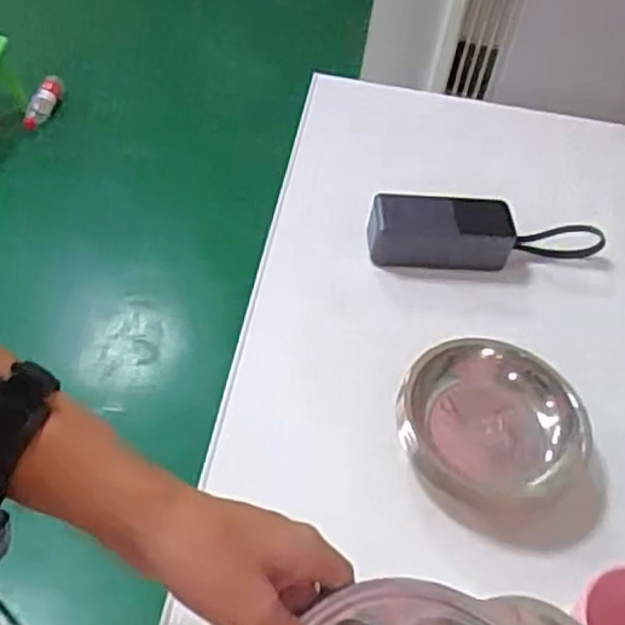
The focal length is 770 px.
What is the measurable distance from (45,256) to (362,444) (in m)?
1.801

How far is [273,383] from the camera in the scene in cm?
77.5

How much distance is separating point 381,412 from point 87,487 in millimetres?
412

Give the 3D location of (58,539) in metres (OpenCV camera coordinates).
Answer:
(-0.424, 0.377, 1.298)

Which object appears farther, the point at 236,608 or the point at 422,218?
the point at 422,218

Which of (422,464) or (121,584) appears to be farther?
(121,584)

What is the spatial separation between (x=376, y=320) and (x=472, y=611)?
0.374 metres

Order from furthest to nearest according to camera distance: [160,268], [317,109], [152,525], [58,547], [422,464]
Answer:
[160,268] > [58,547] > [317,109] > [422,464] > [152,525]

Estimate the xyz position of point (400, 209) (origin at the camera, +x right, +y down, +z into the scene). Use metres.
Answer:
(0.086, -0.101, 0.762)

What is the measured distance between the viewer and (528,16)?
1.300 meters

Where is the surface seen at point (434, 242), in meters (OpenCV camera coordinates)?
(0.116, -0.068, 0.748)

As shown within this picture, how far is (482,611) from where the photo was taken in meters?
0.451

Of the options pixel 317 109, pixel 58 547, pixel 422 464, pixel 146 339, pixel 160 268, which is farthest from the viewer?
pixel 160 268

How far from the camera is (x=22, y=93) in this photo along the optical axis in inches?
93.74

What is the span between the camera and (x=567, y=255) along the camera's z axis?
2.649 feet

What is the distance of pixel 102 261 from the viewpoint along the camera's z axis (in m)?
2.293

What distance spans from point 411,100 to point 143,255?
146.4 centimetres

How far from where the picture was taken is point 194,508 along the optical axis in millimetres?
397

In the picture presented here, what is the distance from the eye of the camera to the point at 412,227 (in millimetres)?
751

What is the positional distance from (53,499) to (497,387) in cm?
38.2

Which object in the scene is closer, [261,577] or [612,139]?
[261,577]

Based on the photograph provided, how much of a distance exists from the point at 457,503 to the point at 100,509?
311 mm

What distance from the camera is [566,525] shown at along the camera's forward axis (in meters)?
0.592
